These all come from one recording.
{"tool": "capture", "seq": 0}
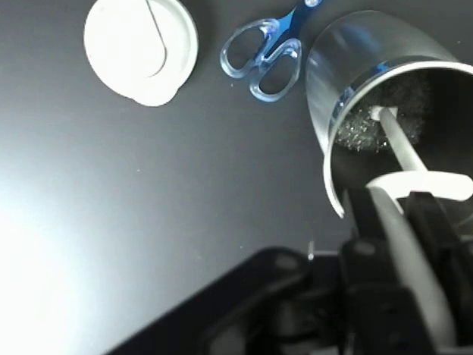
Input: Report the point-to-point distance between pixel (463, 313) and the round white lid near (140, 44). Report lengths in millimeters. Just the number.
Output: 369
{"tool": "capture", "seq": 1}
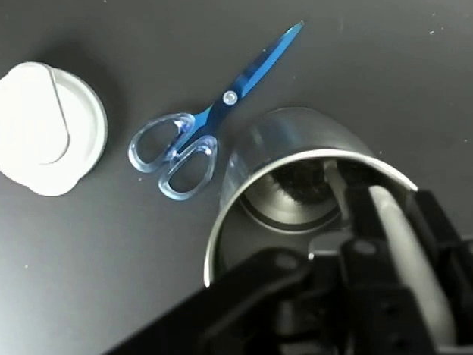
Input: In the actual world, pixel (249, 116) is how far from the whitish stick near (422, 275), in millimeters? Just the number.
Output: 297
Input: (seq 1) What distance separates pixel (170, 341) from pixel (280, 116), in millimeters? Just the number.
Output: 311
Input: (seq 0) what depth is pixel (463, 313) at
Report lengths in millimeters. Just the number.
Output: 114
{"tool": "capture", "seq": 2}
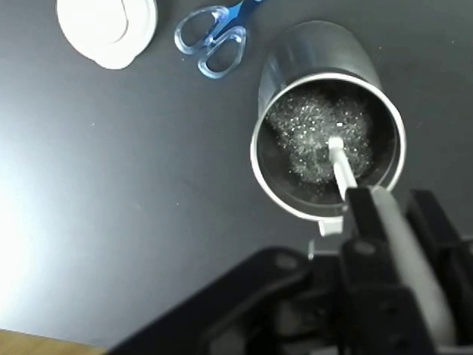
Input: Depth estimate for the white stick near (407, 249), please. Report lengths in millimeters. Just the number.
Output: 137
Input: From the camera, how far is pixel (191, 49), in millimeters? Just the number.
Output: 517
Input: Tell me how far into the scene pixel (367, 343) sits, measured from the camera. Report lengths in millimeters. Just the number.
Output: 88
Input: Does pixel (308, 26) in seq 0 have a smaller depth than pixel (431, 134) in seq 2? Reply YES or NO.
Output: YES.
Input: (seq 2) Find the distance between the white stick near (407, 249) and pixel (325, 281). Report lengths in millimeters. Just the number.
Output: 27
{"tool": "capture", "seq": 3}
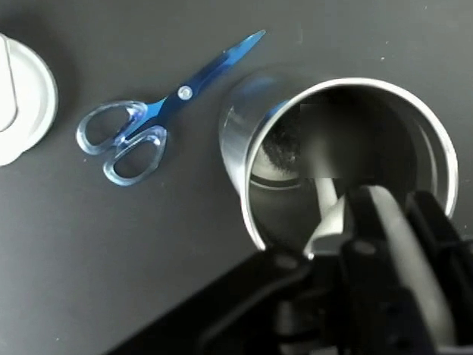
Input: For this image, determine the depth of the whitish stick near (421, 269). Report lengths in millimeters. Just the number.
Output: 130
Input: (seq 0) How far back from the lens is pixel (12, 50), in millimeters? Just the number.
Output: 465
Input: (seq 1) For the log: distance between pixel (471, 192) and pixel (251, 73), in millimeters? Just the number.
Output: 192
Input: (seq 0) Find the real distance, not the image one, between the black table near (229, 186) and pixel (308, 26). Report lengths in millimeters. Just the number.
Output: 151
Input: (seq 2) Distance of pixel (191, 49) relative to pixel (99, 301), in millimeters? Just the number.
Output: 299
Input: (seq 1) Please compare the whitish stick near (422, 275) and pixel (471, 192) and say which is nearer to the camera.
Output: whitish stick near (422, 275)
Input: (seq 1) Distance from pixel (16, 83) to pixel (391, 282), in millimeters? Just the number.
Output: 364
